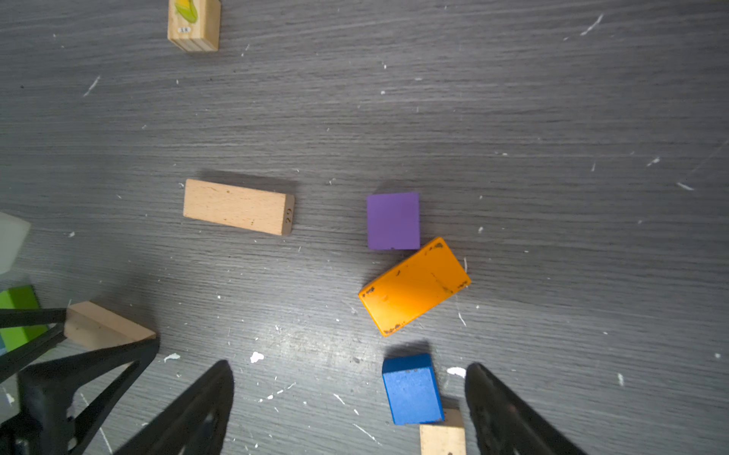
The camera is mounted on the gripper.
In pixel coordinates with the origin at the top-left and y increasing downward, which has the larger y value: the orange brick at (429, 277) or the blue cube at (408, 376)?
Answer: the blue cube
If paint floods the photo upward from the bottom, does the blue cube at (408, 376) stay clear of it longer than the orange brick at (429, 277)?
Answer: no
